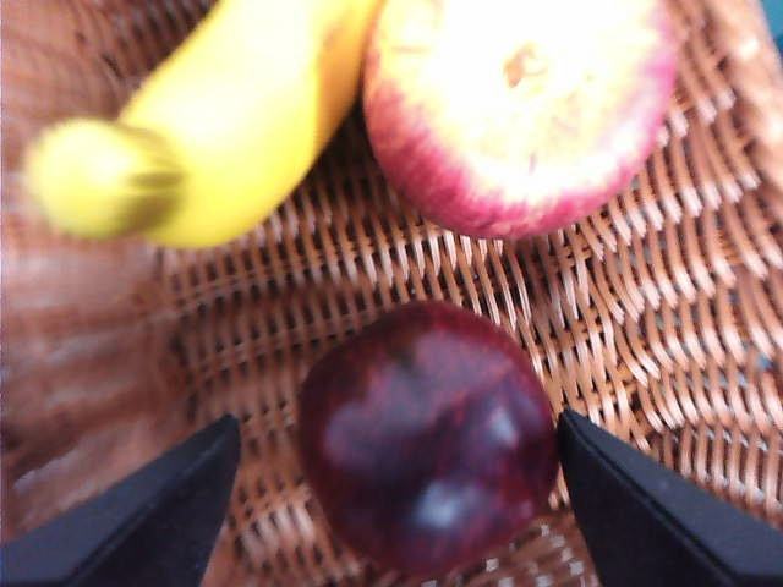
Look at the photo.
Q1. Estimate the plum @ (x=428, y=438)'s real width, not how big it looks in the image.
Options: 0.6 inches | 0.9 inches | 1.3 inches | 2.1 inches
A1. 2.1 inches

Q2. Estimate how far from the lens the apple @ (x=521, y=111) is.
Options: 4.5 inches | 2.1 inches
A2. 4.5 inches

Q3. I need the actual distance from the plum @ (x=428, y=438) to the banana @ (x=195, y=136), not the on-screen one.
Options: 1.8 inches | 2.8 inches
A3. 2.8 inches

